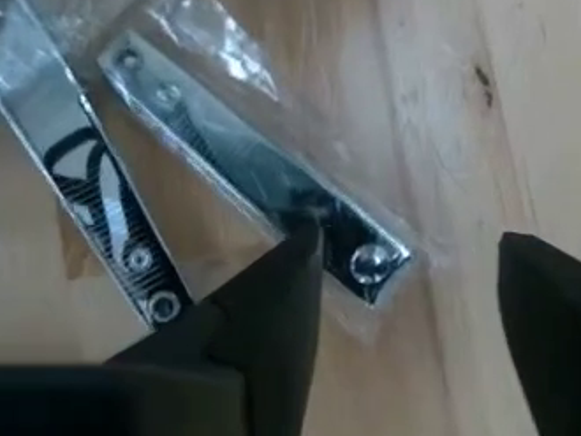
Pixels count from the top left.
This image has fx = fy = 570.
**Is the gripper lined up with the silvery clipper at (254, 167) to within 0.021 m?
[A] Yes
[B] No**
[B]

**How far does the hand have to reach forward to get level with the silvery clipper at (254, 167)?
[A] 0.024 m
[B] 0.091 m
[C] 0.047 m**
[A]

